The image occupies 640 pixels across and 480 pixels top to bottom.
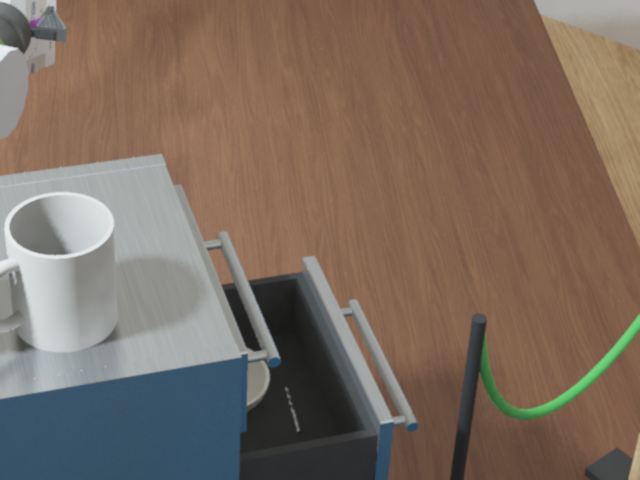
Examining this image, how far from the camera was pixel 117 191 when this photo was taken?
134.7 centimetres

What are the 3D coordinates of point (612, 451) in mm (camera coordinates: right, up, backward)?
(340, -246, -1863)

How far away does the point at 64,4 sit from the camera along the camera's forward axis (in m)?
2.63

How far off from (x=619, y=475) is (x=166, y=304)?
78.6 cm

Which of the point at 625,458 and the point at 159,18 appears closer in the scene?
the point at 625,458

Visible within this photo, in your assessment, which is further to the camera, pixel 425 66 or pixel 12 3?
pixel 425 66

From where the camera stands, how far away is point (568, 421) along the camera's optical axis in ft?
6.30

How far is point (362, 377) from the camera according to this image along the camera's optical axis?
1.36 meters

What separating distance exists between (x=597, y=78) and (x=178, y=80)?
180.1cm

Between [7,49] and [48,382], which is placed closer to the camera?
[48,382]

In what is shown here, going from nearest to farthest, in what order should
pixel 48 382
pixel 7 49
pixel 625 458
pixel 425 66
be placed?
pixel 48 382 < pixel 7 49 < pixel 625 458 < pixel 425 66

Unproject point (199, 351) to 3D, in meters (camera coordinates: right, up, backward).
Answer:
(-0.090, -0.083, -1.195)

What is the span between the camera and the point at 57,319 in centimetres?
116.8

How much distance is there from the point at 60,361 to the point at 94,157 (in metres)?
1.15

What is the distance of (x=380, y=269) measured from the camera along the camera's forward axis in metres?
2.13

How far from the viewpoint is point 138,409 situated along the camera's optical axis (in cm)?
119.3

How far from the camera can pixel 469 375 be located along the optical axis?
144.1 cm

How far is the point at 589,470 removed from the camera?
1840 mm

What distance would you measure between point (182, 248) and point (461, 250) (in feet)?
3.05

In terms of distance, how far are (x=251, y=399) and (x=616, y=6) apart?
9.470 feet

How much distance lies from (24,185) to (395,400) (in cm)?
36.8

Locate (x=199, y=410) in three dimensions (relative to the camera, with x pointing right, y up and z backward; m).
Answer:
(-0.091, -0.129, -1.213)

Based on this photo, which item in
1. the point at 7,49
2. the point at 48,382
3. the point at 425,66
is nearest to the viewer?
the point at 48,382
